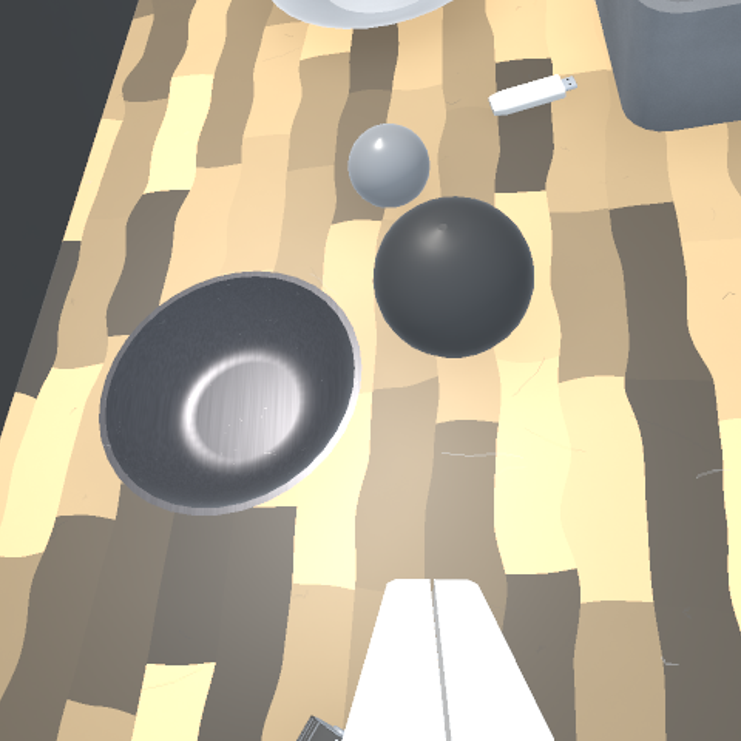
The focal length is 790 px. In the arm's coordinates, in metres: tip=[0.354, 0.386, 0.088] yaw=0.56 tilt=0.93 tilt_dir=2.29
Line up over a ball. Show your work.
Ball: pixel (453, 277)
Going straight down, the gripper lands at: (501, 710)
Offset right in the picture ≈ -0.004 m
Offset up in the picture ≈ 0.144 m
Picture right, in the arm's axes = (cos(yaw), sin(yaw)) = (cos(0.56), sin(0.56)) = (0.847, 0.531)
Picture up, in the arm's axes = (-sin(yaw), cos(yaw)) = (-0.531, 0.847)
Move = offset right × picture right + offset up × picture up = -0.004 × (0.847, 0.531) + 0.144 × (-0.531, 0.847) = (-0.080, 0.120) m
Goal = tip + move = (0.354, 0.386) + (-0.080, 0.120) = (0.274, 0.506) m
Distance to move = √((-0.080)² + 0.120²) = 0.144 m
Lined up before moving (within 0.02 m)? 0.144 ≥ 0.02, so no
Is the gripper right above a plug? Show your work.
Plug: pixel (531, 94)
Going straight down, the gripper lands at: (501, 710)
Offset right in the picture ≈ 0.037 m
Offset up in the picture ≈ 0.294 m
Picture right, in the arm's axes = (cos(yaw), sin(yaw)) = (cos(0.56), sin(0.56)) = (0.847, 0.531)
Picture up, in the arm's axes = (-sin(yaw), cos(yaw)) = (-0.531, 0.847)
Move = offset right × picture right + offset up × picture up = 0.037 × (0.847, 0.531) + 0.294 × (-0.531, 0.847) = (-0.125, 0.269) m
Goal = tip + move = (0.354, 0.386) + (-0.125, 0.269) = (0.229, 0.655) m
Distance to move = √((-0.125)² + 0.269²) = 0.297 m
Lined up (within 0.02 m)? 0.297 ≥ 0.02, so no
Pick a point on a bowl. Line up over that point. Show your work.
Bowl: pixel (230, 392)
Going straight down, the gripper lands at: (501, 710)
Offset right in the picture ≈ -0.112 m
Offset up in the picture ≈ 0.135 m
Picture right, in the arm's axes = (cos(yaw), sin(yaw)) = (cos(0.56), sin(0.56)) = (0.847, 0.531)
Picture up, in the arm's axes = (-sin(yaw), cos(yaw)) = (-0.531, 0.847)
Move = offset right × picture right + offset up × picture up = -0.112 × (0.847, 0.531) + 0.135 × (-0.531, 0.847) = (-0.167, 0.055) m
Goal = tip + move = (0.354, 0.386) + (-0.167, 0.055) = (0.187, 0.441) m
Distance to move = √((-0.167)² + 0.055²) = 0.176 m
Lined up before moving (within 0.02 m)? 0.176 ≥ 0.02, so no
